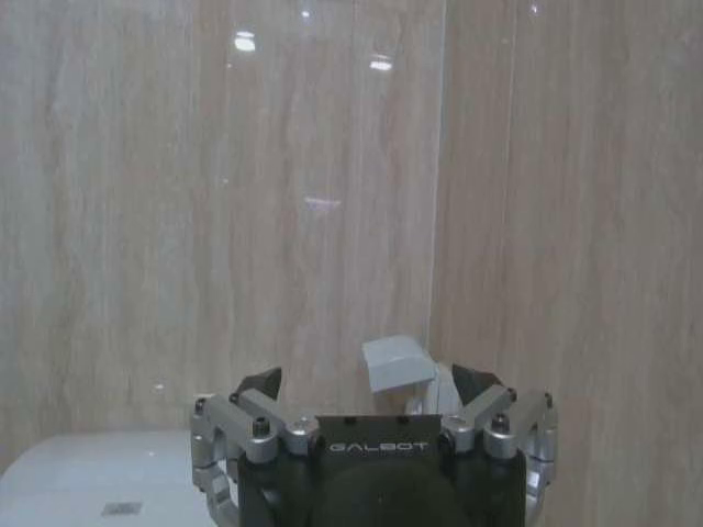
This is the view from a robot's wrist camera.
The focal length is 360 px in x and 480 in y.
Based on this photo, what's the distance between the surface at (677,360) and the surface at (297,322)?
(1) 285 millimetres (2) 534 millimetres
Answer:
(2) 534 millimetres
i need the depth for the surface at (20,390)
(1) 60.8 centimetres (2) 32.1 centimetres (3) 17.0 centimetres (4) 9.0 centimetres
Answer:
(1) 60.8 centimetres
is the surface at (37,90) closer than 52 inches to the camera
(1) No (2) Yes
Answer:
(2) Yes
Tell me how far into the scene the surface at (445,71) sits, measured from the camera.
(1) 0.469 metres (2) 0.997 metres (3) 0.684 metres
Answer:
(3) 0.684 metres
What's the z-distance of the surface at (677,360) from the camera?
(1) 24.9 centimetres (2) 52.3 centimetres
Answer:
(1) 24.9 centimetres
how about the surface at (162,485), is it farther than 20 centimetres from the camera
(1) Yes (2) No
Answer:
(1) Yes
